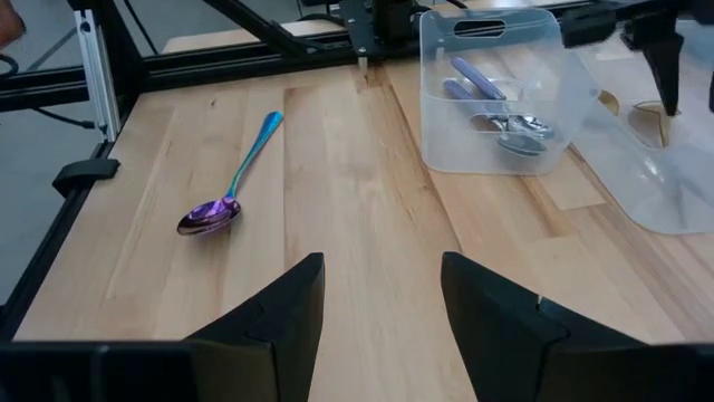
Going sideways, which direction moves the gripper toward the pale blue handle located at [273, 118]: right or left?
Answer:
Left.
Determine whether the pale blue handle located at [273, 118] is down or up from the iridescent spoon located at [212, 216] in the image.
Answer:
Up.
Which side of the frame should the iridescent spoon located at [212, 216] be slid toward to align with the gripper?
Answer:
Right.
